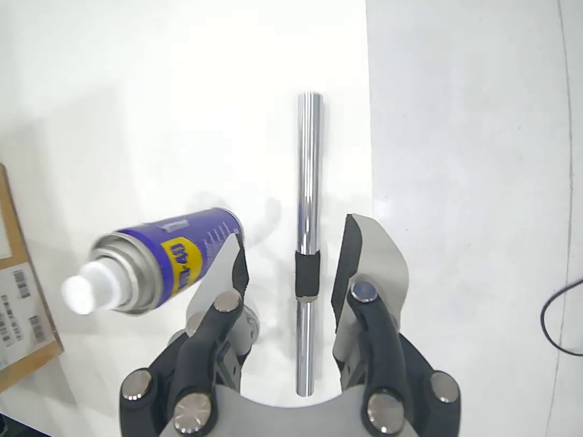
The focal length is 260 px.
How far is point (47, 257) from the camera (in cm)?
26.9
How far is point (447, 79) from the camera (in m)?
0.64
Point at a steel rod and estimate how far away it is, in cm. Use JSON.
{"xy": [307, 199], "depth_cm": 17.1}
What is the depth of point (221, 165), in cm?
19.4
